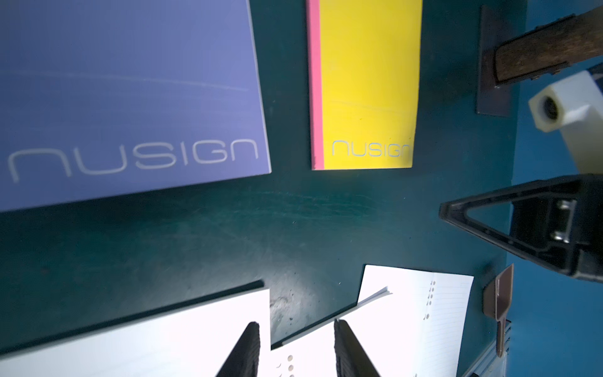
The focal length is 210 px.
The planar move that aligns the end effector with the purple notebook near (130, 97) is 9 cm left and 8 cm up.
For the fingertips to be even with the purple notebook near (130, 97), the arm must advance 7 cm.
